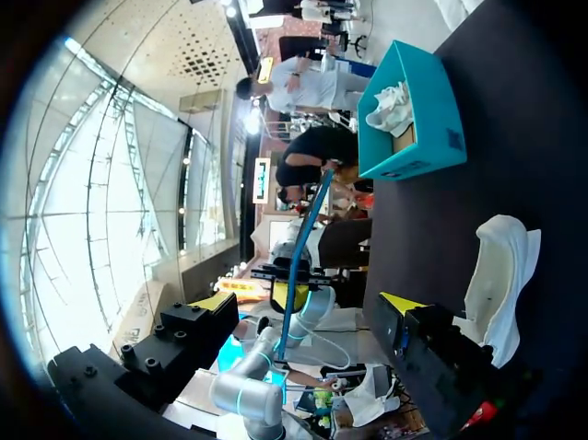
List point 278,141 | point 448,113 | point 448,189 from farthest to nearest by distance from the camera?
point 278,141 → point 448,189 → point 448,113

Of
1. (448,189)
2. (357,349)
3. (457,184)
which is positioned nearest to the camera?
(457,184)

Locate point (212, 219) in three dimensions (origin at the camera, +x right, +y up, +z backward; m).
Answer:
(-2.911, 0.030, -6.500)

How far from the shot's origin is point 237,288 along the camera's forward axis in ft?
15.828

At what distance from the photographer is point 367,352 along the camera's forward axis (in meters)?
0.826

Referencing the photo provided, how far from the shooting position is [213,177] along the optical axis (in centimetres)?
629.4

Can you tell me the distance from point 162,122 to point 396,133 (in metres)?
5.953

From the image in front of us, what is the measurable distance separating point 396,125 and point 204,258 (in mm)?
6695

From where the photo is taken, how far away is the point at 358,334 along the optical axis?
2.997 ft

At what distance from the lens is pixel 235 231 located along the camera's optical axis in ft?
23.741

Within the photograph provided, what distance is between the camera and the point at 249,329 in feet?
3.359

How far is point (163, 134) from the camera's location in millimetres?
4198

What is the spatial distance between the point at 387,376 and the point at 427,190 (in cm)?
149.0

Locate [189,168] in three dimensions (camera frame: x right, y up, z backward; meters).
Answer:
(-3.310, 1.615, -5.340)

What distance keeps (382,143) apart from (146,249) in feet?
17.534

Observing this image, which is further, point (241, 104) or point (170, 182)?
point (241, 104)

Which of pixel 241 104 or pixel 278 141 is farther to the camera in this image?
pixel 278 141

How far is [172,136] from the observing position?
456.3 cm

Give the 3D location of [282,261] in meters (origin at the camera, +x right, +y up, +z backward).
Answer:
(-0.021, -0.075, -0.344)

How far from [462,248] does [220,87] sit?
266.91 inches

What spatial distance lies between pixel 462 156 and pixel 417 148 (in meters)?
0.115

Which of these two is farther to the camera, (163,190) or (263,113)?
(263,113)

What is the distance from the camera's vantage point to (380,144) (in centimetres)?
61.5
